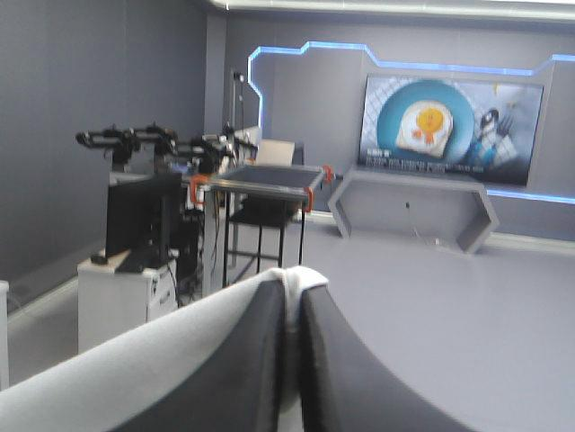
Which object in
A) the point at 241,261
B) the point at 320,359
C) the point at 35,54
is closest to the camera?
the point at 320,359

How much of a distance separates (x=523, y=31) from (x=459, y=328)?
281.2 cm

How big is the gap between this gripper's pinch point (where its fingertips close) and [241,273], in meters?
3.38

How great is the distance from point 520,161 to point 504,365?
96.43 inches

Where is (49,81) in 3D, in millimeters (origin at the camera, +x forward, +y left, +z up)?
(2773, 1465, 704)

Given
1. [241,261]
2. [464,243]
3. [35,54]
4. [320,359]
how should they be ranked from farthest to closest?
1. [464,243]
2. [241,261]
3. [35,54]
4. [320,359]

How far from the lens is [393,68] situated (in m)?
4.38

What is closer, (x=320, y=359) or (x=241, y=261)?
(x=320, y=359)

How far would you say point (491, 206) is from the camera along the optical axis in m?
4.43

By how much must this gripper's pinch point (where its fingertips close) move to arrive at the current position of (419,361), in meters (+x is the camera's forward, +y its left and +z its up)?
(2.405, -0.747, -0.906)

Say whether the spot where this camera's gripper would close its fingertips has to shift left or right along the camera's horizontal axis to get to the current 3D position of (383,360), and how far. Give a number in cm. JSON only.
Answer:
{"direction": "right", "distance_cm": 53.8}

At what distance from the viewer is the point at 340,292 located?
3341mm

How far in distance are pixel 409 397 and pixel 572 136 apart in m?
4.84

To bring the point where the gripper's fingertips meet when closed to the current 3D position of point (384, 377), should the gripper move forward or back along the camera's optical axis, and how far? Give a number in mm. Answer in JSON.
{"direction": "back", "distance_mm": 48}

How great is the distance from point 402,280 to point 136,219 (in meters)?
2.25

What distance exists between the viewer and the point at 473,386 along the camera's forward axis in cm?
233.7

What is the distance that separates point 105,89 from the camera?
10.801 ft

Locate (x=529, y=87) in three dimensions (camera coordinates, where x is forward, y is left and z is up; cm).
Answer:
(418.3, -226.7, 100.3)

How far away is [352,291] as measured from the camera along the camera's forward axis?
3373mm

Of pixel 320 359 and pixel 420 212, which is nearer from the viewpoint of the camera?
pixel 320 359

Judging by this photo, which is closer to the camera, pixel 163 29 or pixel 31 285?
pixel 31 285

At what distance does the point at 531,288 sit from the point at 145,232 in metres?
3.07

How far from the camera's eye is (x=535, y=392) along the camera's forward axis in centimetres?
230.8

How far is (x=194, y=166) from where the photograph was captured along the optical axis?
2.92 m

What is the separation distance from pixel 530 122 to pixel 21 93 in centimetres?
418.8

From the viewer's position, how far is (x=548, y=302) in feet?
11.13

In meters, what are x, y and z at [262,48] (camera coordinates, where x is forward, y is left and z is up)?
(4.583, 0.246, 1.513)
